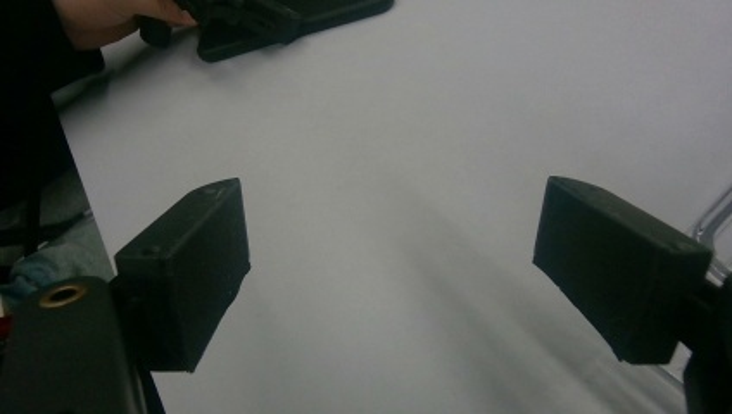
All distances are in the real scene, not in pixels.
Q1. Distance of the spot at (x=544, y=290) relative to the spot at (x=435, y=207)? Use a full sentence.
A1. The distance of the spot at (x=435, y=207) from the spot at (x=544, y=290) is about 6.1 centimetres.

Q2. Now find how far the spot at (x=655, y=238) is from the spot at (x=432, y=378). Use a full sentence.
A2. The vector from the spot at (x=432, y=378) to the spot at (x=655, y=238) has a length of 10.4 centimetres.

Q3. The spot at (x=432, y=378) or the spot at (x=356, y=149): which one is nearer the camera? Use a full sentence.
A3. Of the two, the spot at (x=432, y=378) and the spot at (x=356, y=149), the one nearest the camera is the spot at (x=432, y=378).

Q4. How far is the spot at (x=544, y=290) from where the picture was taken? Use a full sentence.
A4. The spot at (x=544, y=290) has a depth from the camera of 15.3 centimetres.

